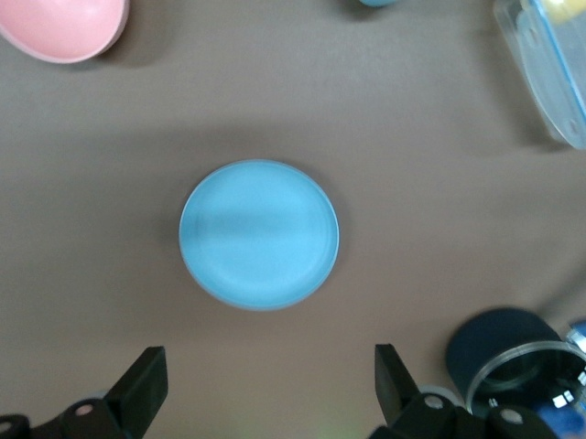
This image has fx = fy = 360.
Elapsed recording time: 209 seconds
What's the depth of the surface at x=384, y=323 in this frame? Give it in cm. A rough figure will do. Answer: ~51 cm
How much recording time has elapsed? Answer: 209 seconds
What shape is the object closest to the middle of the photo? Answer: It is round.
Looking at this photo, what's the depth of the surface at x=554, y=179? Give it in cm. A rough figure will do. Answer: ~45 cm
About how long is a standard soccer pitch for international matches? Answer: About 100 to 110 metres
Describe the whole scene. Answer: A camera looks down at a plain greyish-brown surface with a round blue plate near the middle. A pink dish, a clear container and a dark cylindrical object with a clear rim are partly visible around the edges. Two black gripper fingers reach in from the bottom.
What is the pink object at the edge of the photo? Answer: It looks like a pink bowl or dish, only partly in view.
Give the depth of the surface at x=258, y=350 relative to the camera. Give it in cm. A rough figure will do. Answer: ~52 cm
How much further away from here is the blue plate at x=260, y=235 than the surface at x=146, y=64? Give it in cm. A rough figure will do. Answer: ~7 cm
